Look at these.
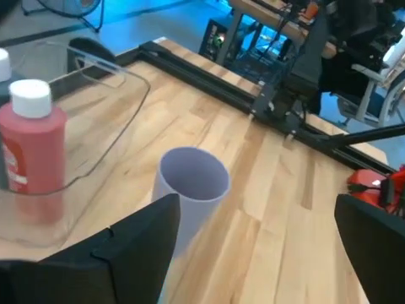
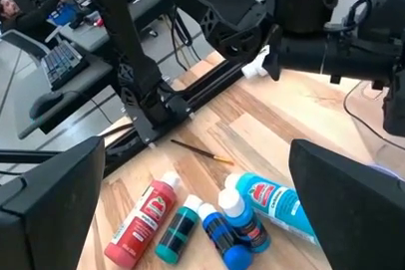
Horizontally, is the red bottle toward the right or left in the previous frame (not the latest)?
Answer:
left
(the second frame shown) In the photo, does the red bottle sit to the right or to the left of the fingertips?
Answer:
left
